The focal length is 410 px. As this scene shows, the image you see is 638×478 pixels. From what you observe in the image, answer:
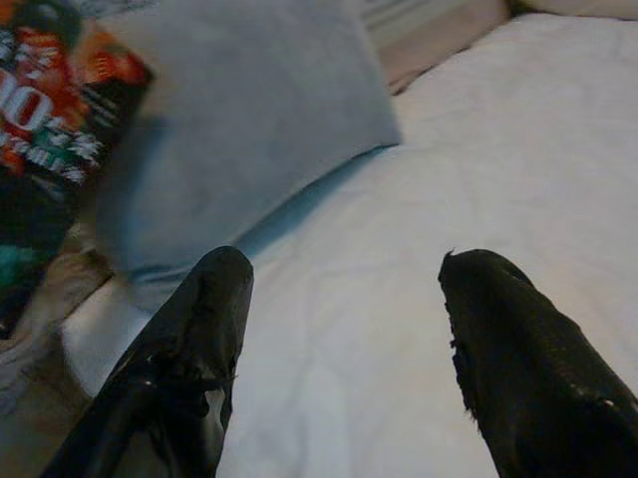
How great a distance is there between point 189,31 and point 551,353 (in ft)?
1.163

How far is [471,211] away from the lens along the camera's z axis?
0.423 metres

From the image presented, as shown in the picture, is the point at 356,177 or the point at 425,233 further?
the point at 356,177

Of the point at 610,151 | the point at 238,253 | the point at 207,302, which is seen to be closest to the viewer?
the point at 207,302

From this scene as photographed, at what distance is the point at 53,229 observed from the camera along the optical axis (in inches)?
10.75

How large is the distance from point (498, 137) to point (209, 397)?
0.558m

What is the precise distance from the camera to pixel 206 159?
0.317m

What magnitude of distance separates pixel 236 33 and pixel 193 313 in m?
0.335

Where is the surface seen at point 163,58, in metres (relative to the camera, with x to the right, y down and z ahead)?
(-0.119, -0.137, 0.309)

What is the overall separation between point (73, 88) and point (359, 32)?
29.6 centimetres

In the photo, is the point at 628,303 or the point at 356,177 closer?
the point at 628,303

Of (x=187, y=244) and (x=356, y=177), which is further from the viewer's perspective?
(x=356, y=177)

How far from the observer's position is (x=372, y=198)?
0.456m

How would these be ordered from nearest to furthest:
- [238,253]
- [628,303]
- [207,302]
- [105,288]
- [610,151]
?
[207,302] → [238,253] → [628,303] → [105,288] → [610,151]

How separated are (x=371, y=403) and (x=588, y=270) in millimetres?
227

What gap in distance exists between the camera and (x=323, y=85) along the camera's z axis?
0.394 metres

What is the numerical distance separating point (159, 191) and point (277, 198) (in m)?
0.106

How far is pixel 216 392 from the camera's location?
0.068 m

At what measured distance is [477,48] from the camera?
0.836 meters

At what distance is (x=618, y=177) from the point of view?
44.5 cm

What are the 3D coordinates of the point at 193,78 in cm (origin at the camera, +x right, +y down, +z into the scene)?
(-9.8, -12.4, 31.6)

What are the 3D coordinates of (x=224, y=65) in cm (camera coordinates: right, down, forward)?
(-7.7, -14.1, 33.1)

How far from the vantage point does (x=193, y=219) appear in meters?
0.316
